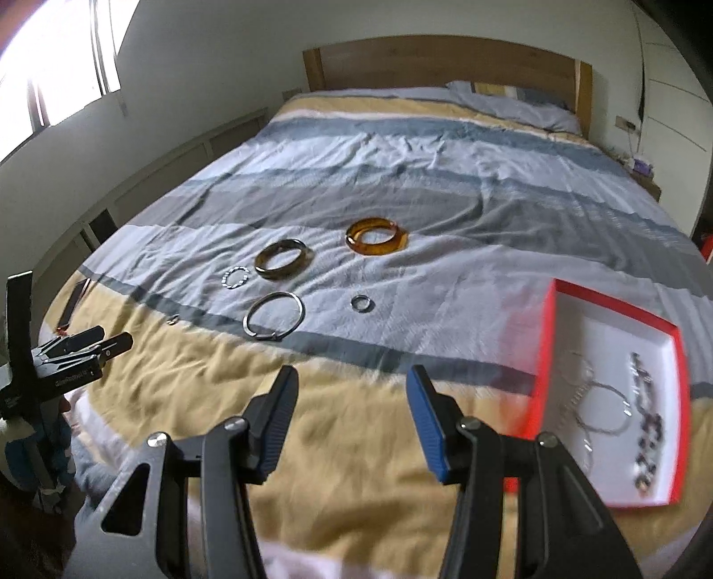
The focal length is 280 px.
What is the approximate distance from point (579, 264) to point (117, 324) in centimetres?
68.6

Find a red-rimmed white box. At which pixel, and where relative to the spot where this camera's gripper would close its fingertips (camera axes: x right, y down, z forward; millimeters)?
[549,338], offset (167, -4, 59)

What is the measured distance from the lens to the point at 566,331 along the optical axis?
0.221m

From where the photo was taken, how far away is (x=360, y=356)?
0.801 feet

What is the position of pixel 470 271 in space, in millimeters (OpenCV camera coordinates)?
(139, -34, 301)

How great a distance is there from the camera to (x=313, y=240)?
0.381 meters

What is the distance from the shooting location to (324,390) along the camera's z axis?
0.735 feet

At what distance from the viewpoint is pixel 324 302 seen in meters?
0.296

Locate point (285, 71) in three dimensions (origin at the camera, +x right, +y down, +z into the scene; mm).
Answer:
(-489, -1669, 1441)

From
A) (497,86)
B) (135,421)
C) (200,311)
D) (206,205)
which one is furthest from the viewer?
(497,86)

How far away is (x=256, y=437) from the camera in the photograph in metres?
0.068

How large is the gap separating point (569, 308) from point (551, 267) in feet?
0.247

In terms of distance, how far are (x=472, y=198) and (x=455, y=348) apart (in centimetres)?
30.7

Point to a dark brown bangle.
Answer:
(282, 259)

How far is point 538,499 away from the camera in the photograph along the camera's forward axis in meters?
0.044

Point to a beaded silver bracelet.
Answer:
(235, 277)

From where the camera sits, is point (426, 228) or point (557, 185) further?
point (557, 185)

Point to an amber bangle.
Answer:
[377, 236]

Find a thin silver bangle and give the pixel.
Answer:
(274,315)

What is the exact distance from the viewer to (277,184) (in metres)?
0.561

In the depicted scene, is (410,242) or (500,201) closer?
(410,242)

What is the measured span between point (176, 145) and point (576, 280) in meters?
1.809
